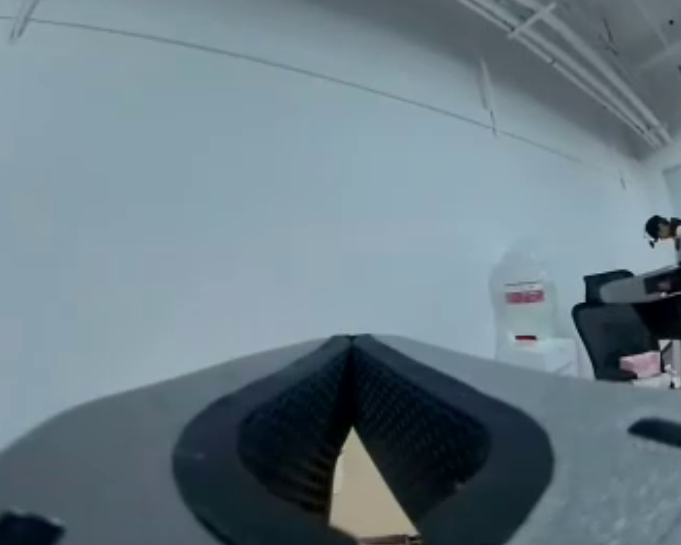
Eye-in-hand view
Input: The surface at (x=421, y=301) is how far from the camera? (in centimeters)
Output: The depth is 141.5 cm.
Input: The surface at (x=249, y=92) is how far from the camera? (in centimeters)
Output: It's about 113.4 cm away.
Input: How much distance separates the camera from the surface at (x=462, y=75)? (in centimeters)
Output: Depth: 174.9 cm.
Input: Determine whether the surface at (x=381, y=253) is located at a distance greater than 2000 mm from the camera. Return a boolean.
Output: False
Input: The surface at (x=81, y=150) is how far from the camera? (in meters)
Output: That's 0.867 m.
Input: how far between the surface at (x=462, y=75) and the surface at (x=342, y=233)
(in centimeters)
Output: approx 149.6 cm
